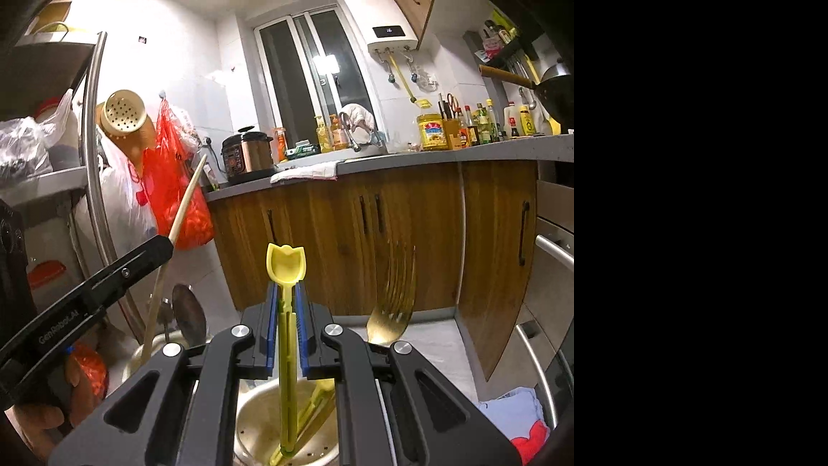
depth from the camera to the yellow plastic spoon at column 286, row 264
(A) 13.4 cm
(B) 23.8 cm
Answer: A
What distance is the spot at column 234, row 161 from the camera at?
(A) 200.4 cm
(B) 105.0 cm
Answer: B
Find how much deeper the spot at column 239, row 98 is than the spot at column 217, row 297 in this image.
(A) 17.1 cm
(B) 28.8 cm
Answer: A
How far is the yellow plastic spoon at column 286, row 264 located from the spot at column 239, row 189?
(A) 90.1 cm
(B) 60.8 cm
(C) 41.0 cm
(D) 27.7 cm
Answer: A
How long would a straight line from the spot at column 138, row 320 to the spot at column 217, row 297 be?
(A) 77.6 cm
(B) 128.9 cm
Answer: A
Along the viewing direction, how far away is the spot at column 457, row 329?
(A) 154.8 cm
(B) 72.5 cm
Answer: B
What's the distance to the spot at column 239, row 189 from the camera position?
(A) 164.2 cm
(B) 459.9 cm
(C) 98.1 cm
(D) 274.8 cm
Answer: C
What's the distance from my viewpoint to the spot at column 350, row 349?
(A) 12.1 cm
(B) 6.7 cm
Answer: B
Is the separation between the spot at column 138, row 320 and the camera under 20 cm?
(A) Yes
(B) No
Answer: B
